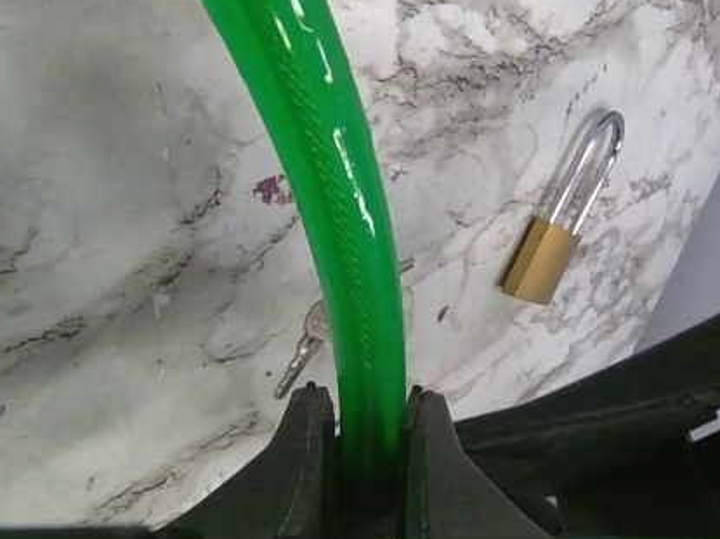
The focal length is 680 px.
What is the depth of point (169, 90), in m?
0.168
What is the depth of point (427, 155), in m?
0.267
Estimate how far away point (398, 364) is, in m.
0.113
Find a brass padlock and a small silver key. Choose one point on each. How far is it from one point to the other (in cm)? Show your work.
Brass padlock: pixel (550, 240), depth: about 37.3 cm
Small silver key: pixel (316, 338), depth: about 26.9 cm
Offset in the image plane: about 12.5 cm
Depth offset = 37.3 - 26.9 = 10.4 cm
Straight-line distance = sqrt(offset in the image plane^2 + depth offset^2) = sqrt(12.5^2 + 10.4^2) = 16.3 cm
